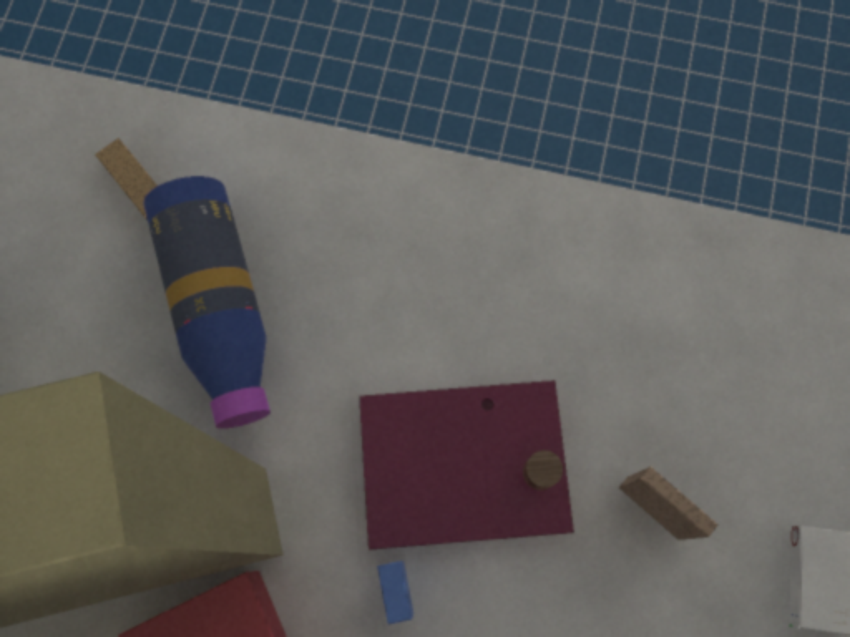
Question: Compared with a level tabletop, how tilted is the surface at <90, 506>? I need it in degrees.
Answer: 0°.

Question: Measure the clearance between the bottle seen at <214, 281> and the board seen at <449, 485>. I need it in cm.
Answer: 4.9cm.

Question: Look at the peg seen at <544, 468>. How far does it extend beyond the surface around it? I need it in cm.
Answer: 2.0cm.

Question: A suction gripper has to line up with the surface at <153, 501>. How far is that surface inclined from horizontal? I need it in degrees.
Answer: 90°.

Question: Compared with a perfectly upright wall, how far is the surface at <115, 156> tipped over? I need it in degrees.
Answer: 90°.

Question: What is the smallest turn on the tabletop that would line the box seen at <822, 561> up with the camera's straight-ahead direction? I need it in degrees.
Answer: 9°.

